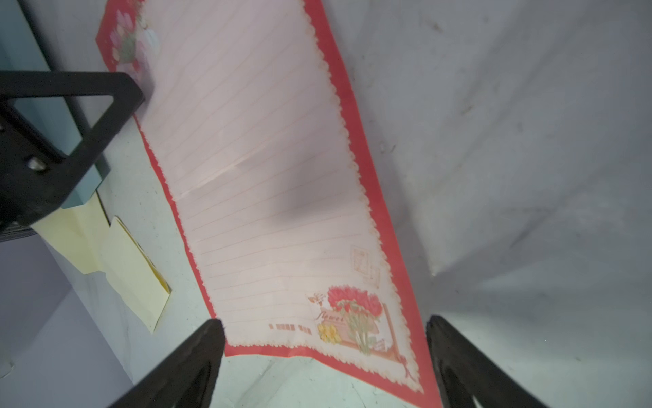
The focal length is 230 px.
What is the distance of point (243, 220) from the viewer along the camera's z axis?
0.150 metres

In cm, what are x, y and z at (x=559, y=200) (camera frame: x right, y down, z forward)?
(7.7, 0.1, 7.3)

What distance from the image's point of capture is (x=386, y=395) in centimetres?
13.9

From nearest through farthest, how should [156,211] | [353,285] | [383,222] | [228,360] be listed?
[383,222], [353,285], [156,211], [228,360]

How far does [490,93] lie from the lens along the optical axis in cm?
7.3

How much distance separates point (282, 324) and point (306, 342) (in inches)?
0.82

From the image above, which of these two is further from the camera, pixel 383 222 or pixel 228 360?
pixel 228 360

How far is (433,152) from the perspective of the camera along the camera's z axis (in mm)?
86

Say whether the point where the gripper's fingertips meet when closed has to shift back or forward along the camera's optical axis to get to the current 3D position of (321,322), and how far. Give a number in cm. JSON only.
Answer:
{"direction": "forward", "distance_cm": 5.1}

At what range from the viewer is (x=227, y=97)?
12.5 cm

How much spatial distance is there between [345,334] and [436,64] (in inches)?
5.41

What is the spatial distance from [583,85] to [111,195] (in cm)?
35.1

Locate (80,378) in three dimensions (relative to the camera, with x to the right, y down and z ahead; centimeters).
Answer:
(-56.0, 39.0, 53.0)

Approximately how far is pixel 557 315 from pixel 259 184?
0.461 feet

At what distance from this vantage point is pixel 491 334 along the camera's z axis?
9.7 centimetres

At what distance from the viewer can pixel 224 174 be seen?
145 mm

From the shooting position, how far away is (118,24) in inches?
5.94

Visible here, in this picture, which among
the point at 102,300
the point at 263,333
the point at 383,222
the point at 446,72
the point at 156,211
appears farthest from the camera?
the point at 102,300

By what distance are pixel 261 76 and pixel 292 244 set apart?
0.281 ft

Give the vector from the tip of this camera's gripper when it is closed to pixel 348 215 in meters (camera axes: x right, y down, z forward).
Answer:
(0.013, -0.043, 0.017)

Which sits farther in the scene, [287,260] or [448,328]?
[287,260]

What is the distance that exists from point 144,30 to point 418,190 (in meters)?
0.182

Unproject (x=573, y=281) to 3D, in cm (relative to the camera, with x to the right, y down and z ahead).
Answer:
(8.6, 2.6, 7.8)

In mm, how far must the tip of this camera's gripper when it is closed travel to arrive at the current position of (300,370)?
109

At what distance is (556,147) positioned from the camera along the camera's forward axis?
0.070 metres

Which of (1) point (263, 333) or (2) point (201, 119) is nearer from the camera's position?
(2) point (201, 119)

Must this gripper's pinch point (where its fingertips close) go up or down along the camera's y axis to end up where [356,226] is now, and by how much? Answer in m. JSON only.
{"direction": "up", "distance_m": 0.038}
